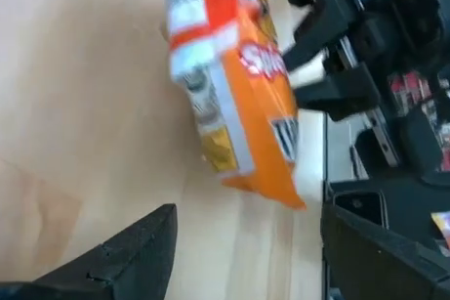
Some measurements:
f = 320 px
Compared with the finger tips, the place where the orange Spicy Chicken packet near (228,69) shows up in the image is higher.
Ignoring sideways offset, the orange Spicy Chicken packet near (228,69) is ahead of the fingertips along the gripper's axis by 2.7 cm.
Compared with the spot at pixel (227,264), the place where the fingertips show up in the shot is higher.
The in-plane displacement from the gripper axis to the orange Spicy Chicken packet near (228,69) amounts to 0.7 cm to the left and 4.7 cm up.
